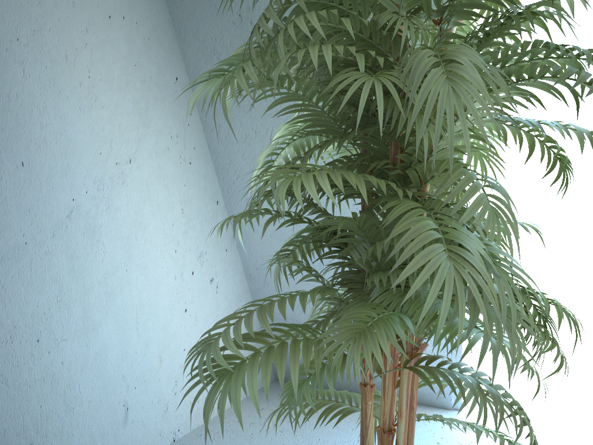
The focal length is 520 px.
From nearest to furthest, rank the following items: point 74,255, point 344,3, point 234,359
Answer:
1. point 234,359
2. point 344,3
3. point 74,255

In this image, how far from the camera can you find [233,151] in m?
2.36

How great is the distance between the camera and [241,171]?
7.90 ft

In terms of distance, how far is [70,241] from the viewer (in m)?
1.64

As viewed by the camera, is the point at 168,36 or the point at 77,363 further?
the point at 168,36

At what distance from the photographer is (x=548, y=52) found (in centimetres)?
100

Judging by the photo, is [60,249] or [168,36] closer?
[60,249]

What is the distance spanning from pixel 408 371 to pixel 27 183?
116cm

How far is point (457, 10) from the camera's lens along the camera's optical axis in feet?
3.35

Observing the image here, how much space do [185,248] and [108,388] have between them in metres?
0.66

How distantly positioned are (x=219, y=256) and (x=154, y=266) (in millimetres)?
515

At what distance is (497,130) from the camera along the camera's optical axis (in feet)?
4.04

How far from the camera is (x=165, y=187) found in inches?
82.7

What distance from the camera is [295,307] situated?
111 inches

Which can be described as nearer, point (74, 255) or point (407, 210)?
point (407, 210)

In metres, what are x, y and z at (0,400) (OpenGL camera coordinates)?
(-0.82, -0.49, -1.44)

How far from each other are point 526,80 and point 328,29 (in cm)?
40

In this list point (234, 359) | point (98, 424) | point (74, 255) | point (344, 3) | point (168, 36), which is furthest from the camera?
point (168, 36)

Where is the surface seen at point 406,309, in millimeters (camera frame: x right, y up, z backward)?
(200, -158, -946)

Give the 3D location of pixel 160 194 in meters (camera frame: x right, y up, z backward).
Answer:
(-0.54, 0.11, -2.07)

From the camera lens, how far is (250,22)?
78.0 inches

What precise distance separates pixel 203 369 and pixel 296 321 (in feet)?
6.67

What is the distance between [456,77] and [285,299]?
0.47 m
